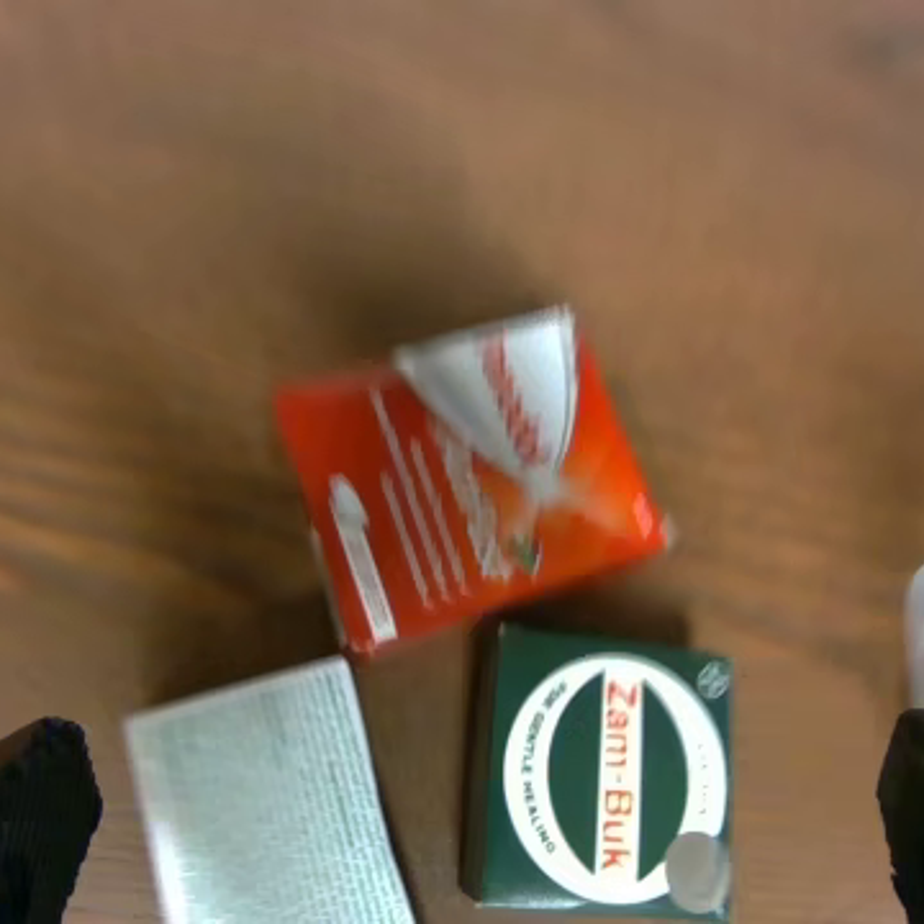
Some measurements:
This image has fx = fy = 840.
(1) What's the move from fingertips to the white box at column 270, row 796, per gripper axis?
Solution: left: 4.3 centimeters, down: 7.0 centimeters, forward: 5.8 centimeters
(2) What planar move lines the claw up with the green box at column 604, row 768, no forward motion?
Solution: right: 3.2 centimeters, down: 7.9 centimeters
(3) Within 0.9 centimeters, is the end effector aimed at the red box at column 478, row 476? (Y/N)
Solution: N
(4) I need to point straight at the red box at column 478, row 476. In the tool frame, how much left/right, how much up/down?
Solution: right: 0.2 centimeters, down: 2.1 centimeters
